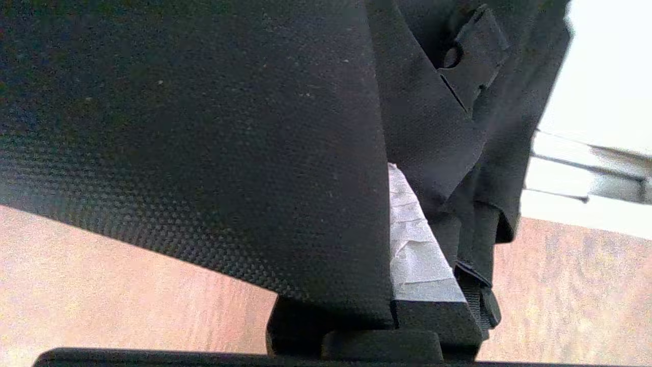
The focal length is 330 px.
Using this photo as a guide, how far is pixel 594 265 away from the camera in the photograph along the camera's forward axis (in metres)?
0.597

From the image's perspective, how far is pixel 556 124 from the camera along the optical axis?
42.6 cm

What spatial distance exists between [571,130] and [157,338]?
1.885 feet

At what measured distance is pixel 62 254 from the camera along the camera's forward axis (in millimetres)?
340

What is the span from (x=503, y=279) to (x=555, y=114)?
10.38 inches

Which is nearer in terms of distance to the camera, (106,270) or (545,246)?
(106,270)

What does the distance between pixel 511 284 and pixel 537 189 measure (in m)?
0.187

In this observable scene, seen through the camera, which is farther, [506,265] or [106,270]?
[506,265]

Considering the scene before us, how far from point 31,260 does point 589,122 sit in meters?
0.671

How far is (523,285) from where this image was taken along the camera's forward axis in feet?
1.796

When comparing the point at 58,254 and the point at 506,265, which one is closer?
the point at 58,254

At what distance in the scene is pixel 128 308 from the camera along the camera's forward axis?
1.199 ft

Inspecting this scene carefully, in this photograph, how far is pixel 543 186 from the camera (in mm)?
436

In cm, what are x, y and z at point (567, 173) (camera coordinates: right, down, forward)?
(32.0, -2.0, 44.1)

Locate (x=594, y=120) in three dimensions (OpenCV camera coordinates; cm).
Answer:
(35.0, -8.9, 43.3)

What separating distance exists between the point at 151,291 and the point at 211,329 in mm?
83

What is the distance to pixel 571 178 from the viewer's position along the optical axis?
1.453 ft

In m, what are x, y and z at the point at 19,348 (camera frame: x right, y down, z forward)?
(-0.319, 0.166, 0.340)

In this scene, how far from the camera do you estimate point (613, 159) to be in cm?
44.9

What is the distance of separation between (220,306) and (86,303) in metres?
0.138

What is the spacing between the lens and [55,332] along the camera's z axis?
34.7 centimetres
